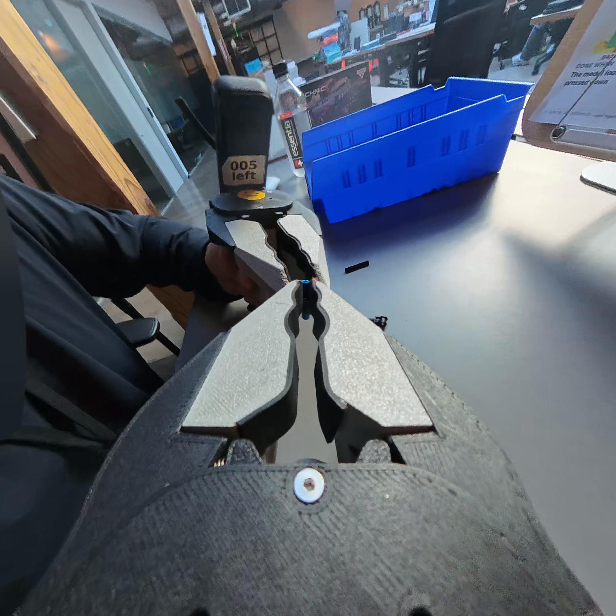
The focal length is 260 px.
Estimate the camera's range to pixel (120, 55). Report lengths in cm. 362.6 centimetres.
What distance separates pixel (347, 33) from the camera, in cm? 425.9 centimetres.
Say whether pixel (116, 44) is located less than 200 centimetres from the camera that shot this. No.
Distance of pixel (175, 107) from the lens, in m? 4.961 metres.
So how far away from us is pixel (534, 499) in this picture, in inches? 5.6 inches.
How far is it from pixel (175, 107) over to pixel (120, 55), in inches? 54.0 inches.
